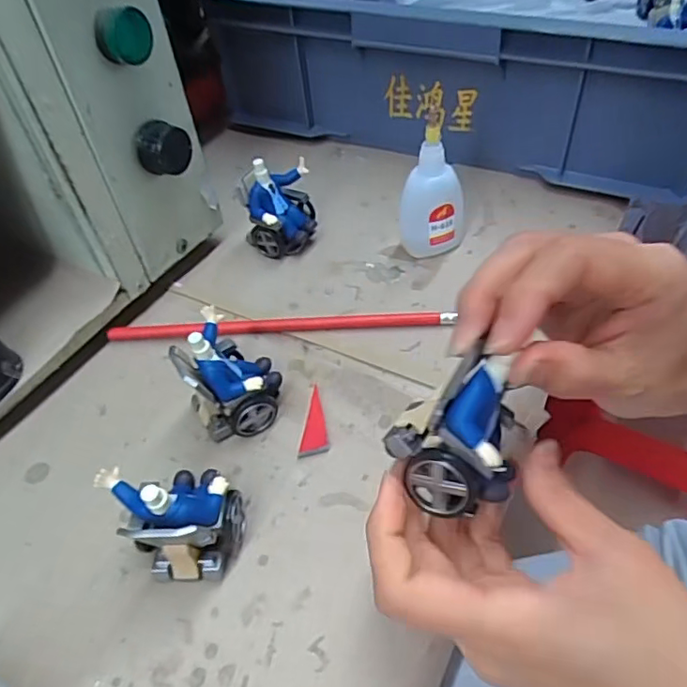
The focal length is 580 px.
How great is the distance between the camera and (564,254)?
193 mm

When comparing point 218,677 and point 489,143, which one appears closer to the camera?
point 218,677

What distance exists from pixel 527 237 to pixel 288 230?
23.6 cm

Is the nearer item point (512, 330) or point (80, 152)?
point (512, 330)

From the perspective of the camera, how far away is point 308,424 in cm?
32.2

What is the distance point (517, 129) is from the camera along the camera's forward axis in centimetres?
44.3

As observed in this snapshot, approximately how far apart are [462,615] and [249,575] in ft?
0.41

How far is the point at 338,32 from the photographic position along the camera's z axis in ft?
1.45

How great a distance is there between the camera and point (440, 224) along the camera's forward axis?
395 millimetres

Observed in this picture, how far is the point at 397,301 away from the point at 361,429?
0.338ft

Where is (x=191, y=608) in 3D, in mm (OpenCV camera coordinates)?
(-69, 121, 263)

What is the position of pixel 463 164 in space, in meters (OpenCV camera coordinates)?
(0.102, -0.152, 0.491)

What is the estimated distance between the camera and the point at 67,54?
0.30 metres

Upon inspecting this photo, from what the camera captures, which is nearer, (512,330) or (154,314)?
(512,330)

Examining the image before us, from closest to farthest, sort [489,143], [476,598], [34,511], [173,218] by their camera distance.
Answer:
[476,598], [34,511], [173,218], [489,143]

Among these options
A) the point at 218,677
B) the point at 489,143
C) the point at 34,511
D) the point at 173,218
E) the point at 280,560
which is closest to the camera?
the point at 218,677

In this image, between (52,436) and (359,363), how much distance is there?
7.25 inches

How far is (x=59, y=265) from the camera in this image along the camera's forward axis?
0.40 meters

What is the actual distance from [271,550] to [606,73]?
36.0 cm

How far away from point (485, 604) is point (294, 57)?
463 mm

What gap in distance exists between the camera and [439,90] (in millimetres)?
450

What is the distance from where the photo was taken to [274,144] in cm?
54.1

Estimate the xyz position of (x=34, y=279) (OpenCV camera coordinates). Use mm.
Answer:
(-214, -45, 401)
